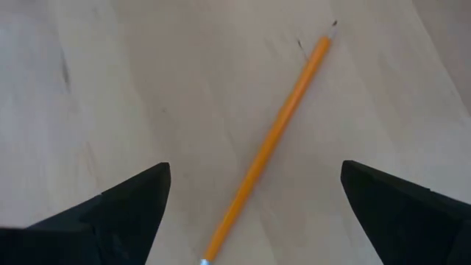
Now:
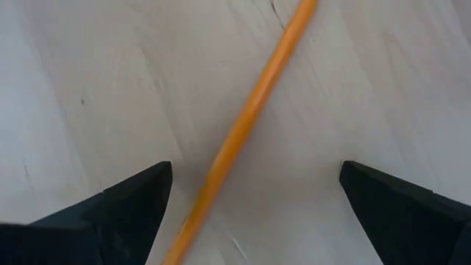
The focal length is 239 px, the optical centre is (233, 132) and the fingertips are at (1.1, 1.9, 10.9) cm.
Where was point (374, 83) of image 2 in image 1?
[375, 101]
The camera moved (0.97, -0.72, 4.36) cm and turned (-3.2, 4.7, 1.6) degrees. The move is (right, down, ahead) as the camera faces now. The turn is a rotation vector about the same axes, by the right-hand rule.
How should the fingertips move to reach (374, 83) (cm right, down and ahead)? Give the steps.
Match in image 1: (375, 101)
Lens distortion: small
With the camera's turn undone = (375, 101) rotated by (3.2, -4.7, -1.6) degrees = (350, 85)
Parallax in x = 350 - 374 = -24 px
Pixels from centre = 350 - 233 = 117 px
Depth = (focal length * move right - pixels from centre * move ahead) / parallax = (239 * 0.97 - 117 * 4.36) / (-24) = (231.83 - 510.12) / (-24) = -278.29 / (-24) = 11.6 cm
Right of the camera = (x - centre x) * depth / focal length = (374 - 233) * 11.6 / 239 = 6.8 cm
Down from the camera = (y - centre y) * depth / focal length = (83 - 132) * 11.6 / 239 = -2.4 cm
From the fingertips = (right, down, depth) - fingertips = (6.8, -2.4, 11.6) - (1.1, 1.9, 10.9) = (5.7, -4.3, 0.7) cm
If I closed now, would that point be between the fingertips? no
